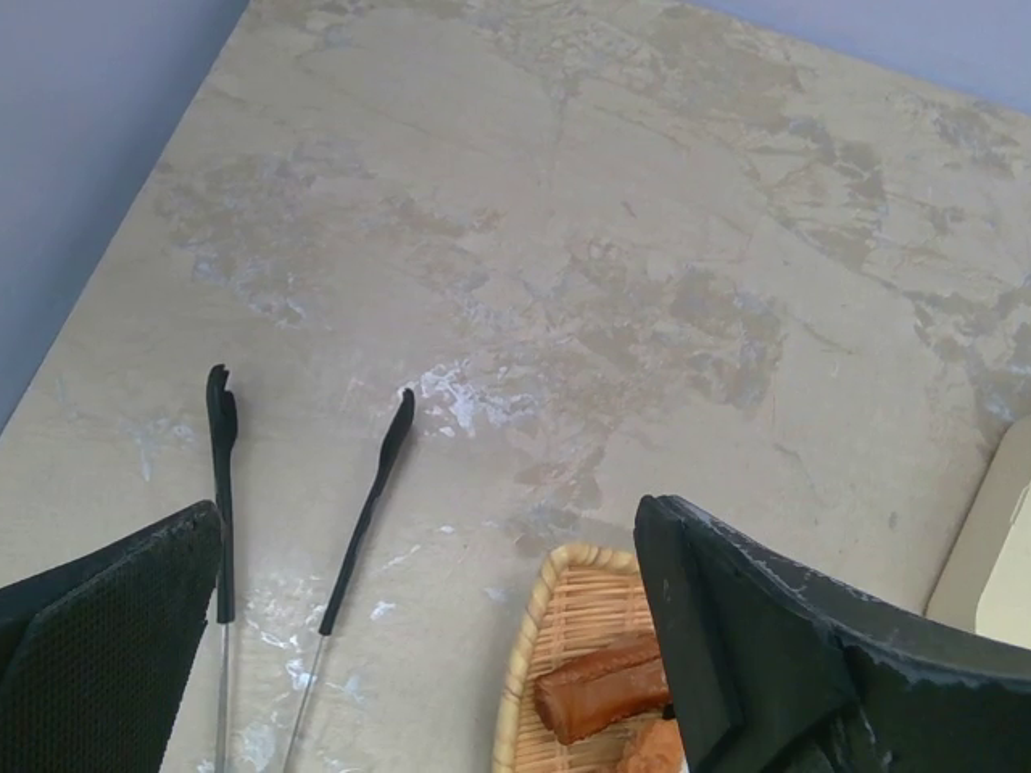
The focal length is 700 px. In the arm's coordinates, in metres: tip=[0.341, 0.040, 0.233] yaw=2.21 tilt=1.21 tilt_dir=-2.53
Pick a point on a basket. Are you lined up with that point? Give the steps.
Basket: at (553, 604)
Where the gripper would land if lowered vertically: (421, 593)
Gap right in the picture: about 0.062 m
Gap up in the picture: about -0.007 m
Picture right, in the arm's axes = (cos(yaw), sin(yaw)) = (cos(2.21), sin(2.21)) = (-0.597, 0.803)
Picture up, in the arm's axes = (-sin(yaw), cos(yaw)) = (-0.803, -0.597)
Move = gap right * picture right + gap up * picture up = 0.062 * (-0.597, 0.803) + (-0.007) * (-0.803, -0.597) = (-0.031, 0.054) m
New position = tip + move = (0.341, 0.040) + (-0.031, 0.054) = (0.310, 0.094) m
Distance to move = sqrt((-0.031)^2 + 0.054^2) = 0.062 m
Lined up (within 0.02 m)? 0.062 >= 0.02, so no
